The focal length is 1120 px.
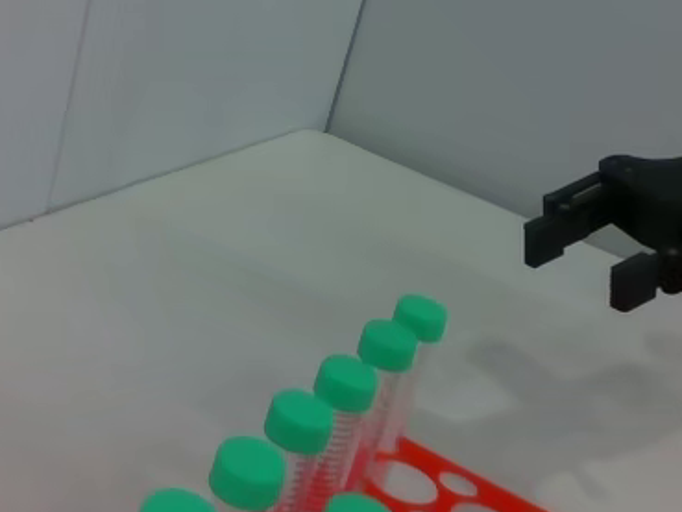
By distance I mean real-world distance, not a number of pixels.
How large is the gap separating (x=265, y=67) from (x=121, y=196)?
184 mm

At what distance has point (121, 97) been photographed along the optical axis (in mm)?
709

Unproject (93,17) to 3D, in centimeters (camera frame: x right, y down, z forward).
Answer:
(-14.4, -13.9, 64.4)

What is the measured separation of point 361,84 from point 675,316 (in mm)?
342

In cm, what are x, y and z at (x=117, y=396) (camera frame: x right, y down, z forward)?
(-10.8, 6.8, 54.5)

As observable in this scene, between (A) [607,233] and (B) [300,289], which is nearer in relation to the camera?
(B) [300,289]

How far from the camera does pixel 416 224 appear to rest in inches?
34.22

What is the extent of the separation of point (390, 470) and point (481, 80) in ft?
1.793

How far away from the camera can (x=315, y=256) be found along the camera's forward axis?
0.760 meters

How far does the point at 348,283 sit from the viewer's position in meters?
0.737

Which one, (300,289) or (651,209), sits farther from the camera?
(300,289)

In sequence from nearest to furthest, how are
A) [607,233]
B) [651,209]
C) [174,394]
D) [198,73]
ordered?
[651,209]
[174,394]
[198,73]
[607,233]

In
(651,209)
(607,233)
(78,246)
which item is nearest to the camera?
(651,209)

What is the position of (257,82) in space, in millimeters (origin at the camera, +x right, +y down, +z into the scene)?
(-65, -136, 872)

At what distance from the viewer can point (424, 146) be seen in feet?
3.287

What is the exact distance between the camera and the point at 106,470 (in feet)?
1.612

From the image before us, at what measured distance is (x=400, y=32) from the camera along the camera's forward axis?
98.1 centimetres

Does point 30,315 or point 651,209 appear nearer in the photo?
point 651,209

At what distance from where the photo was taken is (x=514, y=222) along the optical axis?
3.075ft

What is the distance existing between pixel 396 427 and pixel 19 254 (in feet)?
0.939

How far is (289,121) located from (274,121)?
0.096 ft

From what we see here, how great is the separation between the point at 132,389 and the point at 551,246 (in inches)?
8.38

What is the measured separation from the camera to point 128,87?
712mm
